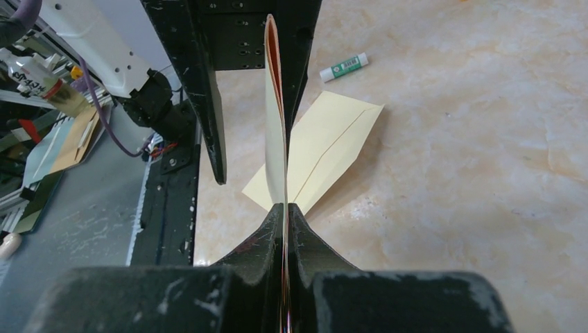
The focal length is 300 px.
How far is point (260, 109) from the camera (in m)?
0.56
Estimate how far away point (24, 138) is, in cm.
86.0
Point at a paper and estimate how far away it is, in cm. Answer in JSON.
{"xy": [331, 130], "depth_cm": 45.8}
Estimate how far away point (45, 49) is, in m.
1.03
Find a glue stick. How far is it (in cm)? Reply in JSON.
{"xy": [356, 62], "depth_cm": 49.4}
